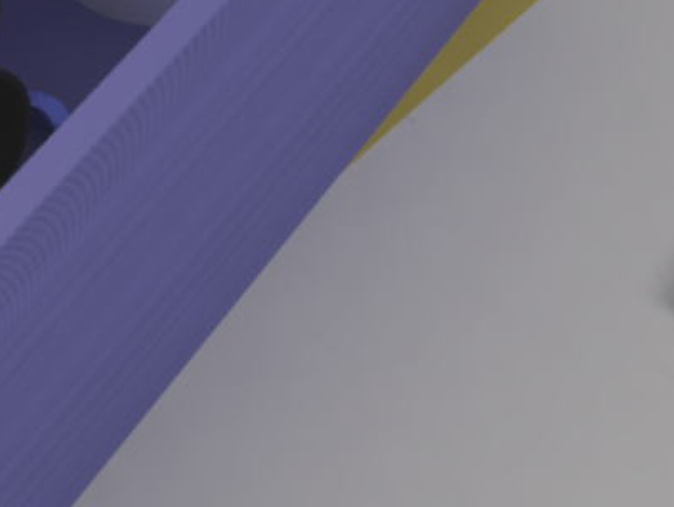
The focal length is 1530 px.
How long would a straight line from pixel 35,9 to pixel 479,57 be (cm)? approx. 20.5 cm
Is pixel 35,9 more distant from the camera than 160 cm? True or false? false
30 cm — is pixel 137,429 closer than that to the camera? True or false? false
For pixel 427,54 and pixel 15,317, which is farther from the camera? pixel 427,54
Pixel 479,57 nearer to the lens than pixel 20,471? True or false? false
What's the length of the vector from pixel 137,429 to pixel 360,57 (cm)? approx. 17.1 cm
What's the camera depth reading for pixel 360,57 (cm)? approx. 61.2 cm
What's the as-the-crow-flies distance from pixel 427,54 to pixel 20,471 (cm)? approx. 26.2 cm
